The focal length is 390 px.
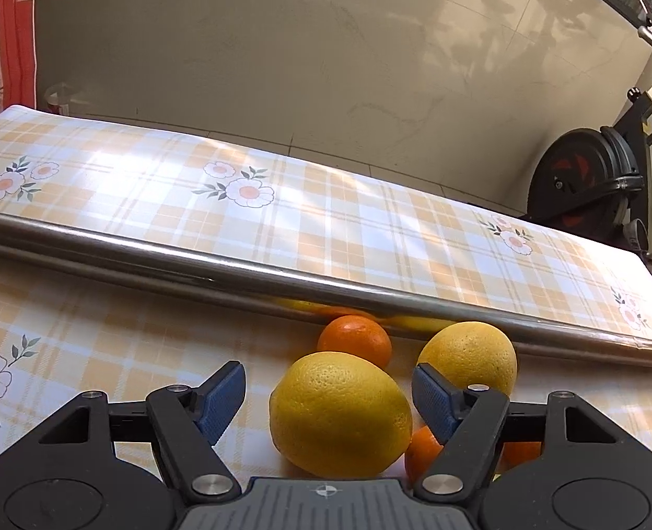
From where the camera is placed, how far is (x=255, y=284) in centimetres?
21.1

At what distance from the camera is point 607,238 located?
0.909 meters

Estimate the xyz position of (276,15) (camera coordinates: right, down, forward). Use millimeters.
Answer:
(-158, -790, 1049)

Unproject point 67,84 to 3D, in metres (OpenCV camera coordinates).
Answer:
(-0.981, -0.694, 1.128)

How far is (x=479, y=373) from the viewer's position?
17.6 cm

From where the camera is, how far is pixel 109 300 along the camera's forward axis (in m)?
0.201

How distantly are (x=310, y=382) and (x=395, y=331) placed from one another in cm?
9.3

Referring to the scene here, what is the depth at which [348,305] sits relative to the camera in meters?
0.219

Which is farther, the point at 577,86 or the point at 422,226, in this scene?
the point at 577,86

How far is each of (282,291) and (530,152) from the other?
4.878 ft

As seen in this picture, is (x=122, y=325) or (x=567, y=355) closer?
(x=122, y=325)

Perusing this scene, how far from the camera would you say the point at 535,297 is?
316 millimetres

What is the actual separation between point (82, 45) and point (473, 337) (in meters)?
1.515

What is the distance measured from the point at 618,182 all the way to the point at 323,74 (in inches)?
38.93

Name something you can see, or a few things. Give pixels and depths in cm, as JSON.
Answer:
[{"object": "small orange", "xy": [354, 341], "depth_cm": 19.3}, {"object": "large lemon", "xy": [340, 413], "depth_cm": 14.2}]

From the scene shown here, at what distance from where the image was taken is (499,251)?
1.161ft

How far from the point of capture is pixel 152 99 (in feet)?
3.983

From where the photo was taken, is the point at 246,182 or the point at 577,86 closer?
the point at 246,182
